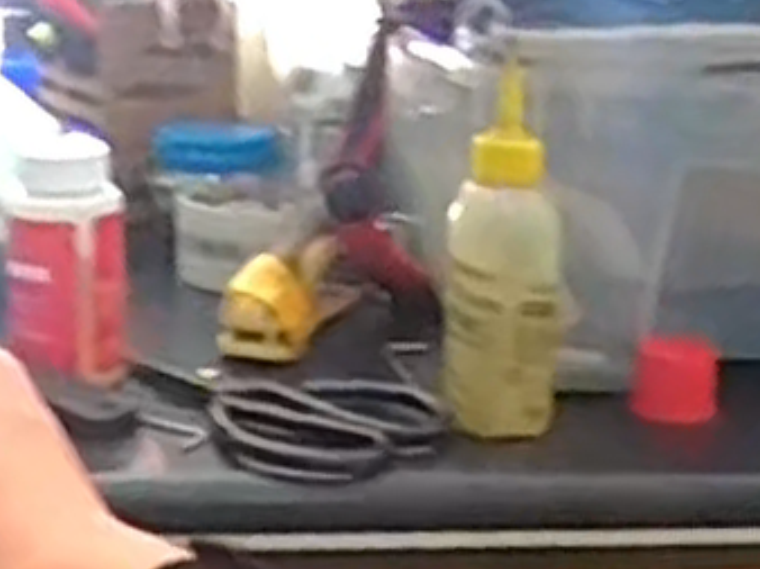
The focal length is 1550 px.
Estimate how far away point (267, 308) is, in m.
0.65
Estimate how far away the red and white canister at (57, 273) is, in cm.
61.6
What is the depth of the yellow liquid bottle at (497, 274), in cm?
59.6
